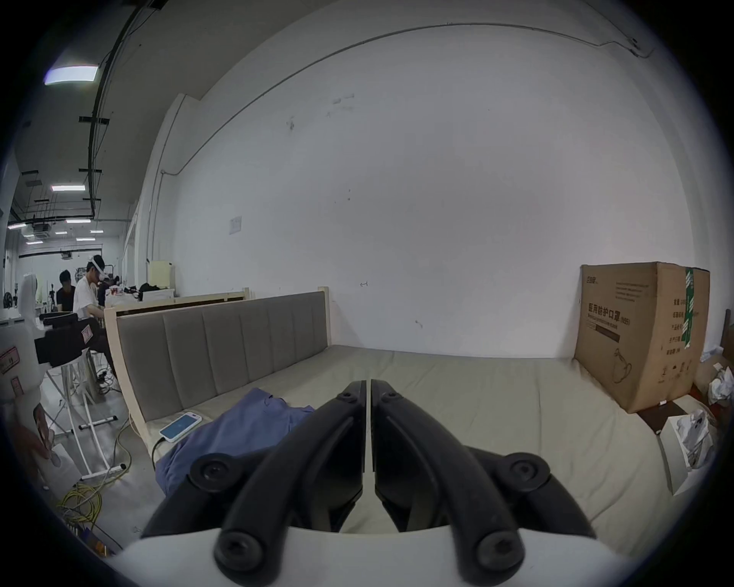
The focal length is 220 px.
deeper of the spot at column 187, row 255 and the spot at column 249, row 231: the spot at column 187, row 255
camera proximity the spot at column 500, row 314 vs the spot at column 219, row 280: the spot at column 500, row 314
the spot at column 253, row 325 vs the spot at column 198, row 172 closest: the spot at column 253, row 325
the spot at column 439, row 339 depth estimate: 113 centimetres
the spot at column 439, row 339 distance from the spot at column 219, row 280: 222 centimetres
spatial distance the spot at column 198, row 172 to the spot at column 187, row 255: 128 centimetres
